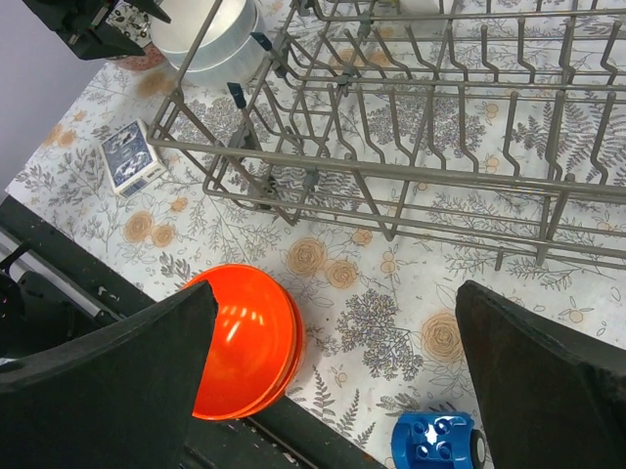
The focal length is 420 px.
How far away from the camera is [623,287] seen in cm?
30.1

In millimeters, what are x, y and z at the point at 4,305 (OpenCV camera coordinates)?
(-263, 61, 373)

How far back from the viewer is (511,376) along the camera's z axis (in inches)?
3.89

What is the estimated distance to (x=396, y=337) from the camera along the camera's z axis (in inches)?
13.64

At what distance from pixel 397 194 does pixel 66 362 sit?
1.136 ft

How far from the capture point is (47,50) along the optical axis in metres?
0.635

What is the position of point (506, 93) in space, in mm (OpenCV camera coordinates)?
(187, -137, 399)

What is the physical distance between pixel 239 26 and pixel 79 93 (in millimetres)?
376

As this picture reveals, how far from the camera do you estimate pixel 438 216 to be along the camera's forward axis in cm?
37.5

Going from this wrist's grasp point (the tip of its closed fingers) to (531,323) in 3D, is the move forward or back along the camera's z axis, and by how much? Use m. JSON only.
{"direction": "back", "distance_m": 0.053}

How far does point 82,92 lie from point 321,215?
45.6 cm

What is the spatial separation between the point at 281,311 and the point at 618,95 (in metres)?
0.349

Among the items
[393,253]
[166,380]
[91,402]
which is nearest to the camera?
[91,402]

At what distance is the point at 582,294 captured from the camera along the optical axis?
309 millimetres

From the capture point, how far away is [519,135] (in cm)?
37.7

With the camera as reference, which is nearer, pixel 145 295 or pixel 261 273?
pixel 261 273

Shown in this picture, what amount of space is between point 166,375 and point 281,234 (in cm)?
31.7

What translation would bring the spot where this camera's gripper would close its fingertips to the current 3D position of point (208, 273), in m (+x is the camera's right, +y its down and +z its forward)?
(-0.089, 0.011, 0.189)

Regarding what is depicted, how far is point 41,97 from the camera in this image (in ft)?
2.141

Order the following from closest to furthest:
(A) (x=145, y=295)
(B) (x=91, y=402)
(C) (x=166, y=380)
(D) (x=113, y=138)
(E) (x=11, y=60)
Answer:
(B) (x=91, y=402)
(C) (x=166, y=380)
(A) (x=145, y=295)
(D) (x=113, y=138)
(E) (x=11, y=60)

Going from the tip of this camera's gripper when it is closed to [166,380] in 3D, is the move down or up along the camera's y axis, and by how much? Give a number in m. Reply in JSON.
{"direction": "down", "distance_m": 0.017}

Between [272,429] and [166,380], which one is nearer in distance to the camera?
[166,380]

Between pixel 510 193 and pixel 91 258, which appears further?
pixel 91 258

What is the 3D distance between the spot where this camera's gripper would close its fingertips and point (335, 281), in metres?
0.237

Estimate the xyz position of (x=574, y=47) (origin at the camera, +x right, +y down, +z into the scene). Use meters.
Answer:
(0.253, -0.181, 0.393)

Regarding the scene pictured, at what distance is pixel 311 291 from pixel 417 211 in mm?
122

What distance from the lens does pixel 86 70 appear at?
0.678m
